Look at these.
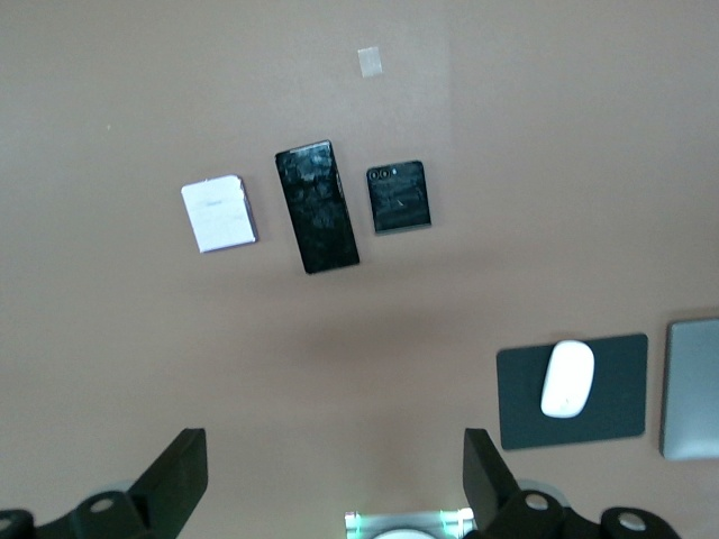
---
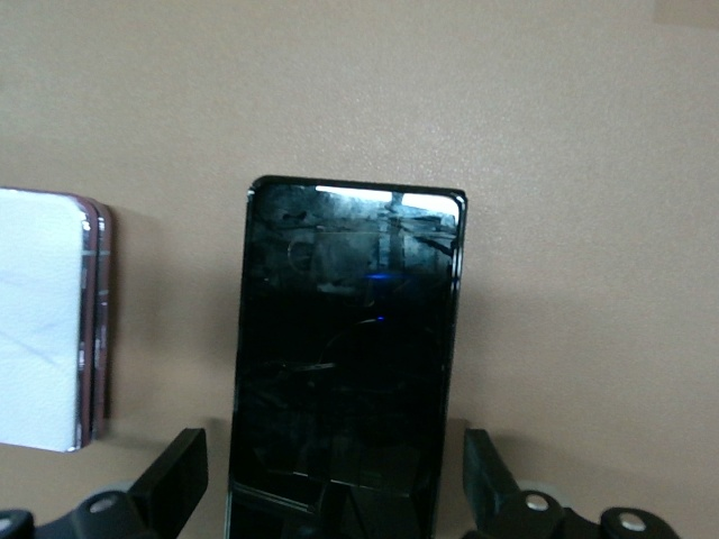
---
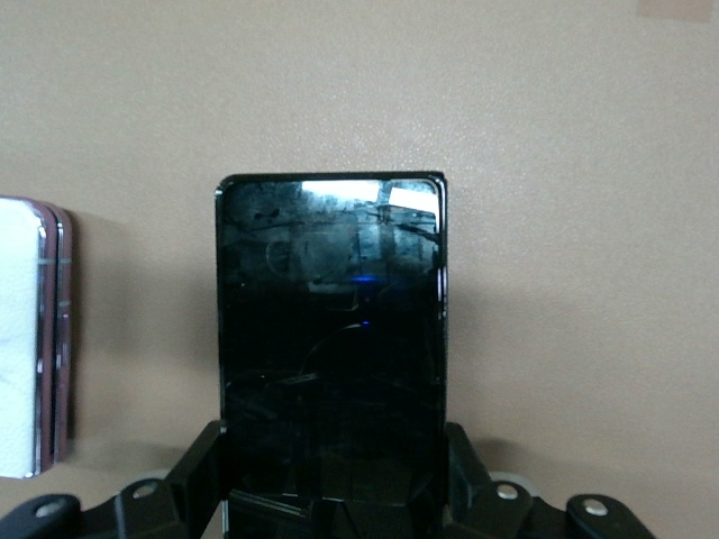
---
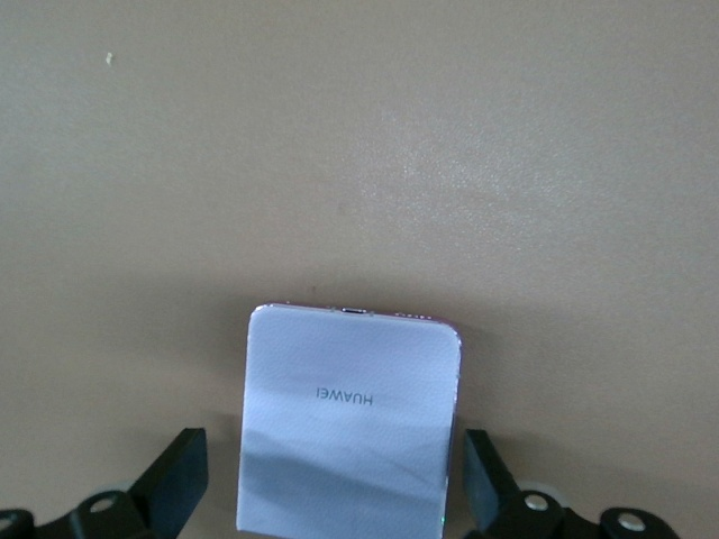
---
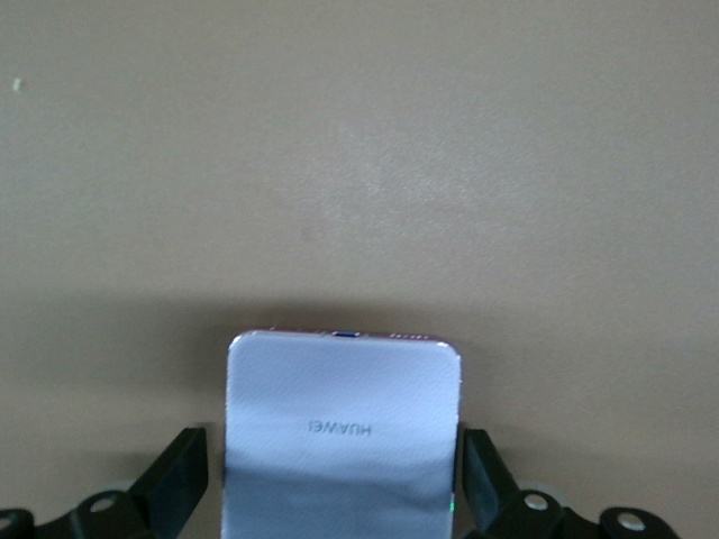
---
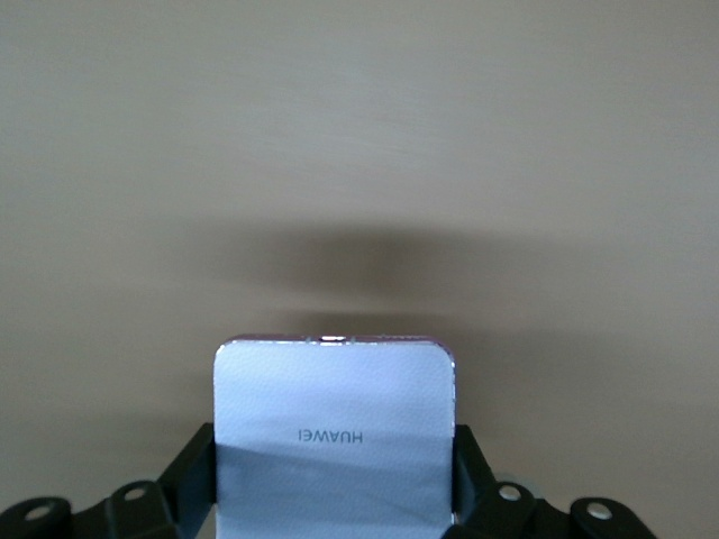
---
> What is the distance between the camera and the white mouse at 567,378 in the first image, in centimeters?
about 59.1 centimetres
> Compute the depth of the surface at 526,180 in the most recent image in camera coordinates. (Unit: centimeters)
about 19.9 centimetres
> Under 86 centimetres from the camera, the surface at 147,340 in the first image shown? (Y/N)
Y
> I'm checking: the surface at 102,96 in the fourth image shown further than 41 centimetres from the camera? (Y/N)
N
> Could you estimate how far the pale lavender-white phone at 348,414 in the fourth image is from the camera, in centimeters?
about 14.8 centimetres
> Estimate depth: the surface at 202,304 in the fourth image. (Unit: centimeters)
about 17.0 centimetres
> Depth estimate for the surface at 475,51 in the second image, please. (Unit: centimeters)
about 14.2 centimetres
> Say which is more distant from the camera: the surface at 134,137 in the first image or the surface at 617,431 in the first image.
the surface at 617,431 in the first image
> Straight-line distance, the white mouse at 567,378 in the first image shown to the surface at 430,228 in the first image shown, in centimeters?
about 28.1 centimetres
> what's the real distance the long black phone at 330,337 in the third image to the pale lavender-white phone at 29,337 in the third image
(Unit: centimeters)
about 8.9 centimetres
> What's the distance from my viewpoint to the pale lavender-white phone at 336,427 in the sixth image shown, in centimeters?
about 13.5 centimetres
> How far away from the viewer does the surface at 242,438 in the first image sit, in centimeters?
about 63.8 centimetres
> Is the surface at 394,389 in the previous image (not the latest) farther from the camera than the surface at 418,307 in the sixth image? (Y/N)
N
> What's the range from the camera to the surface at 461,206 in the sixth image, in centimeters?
about 20.2 centimetres
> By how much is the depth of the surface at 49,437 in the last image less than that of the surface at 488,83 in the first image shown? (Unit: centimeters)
27.8 centimetres
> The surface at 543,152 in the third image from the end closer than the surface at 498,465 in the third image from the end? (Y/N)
N
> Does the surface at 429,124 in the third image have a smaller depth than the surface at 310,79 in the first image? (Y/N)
Y
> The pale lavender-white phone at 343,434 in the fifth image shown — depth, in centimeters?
about 13.6 centimetres
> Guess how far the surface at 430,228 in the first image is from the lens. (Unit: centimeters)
about 55.7 centimetres
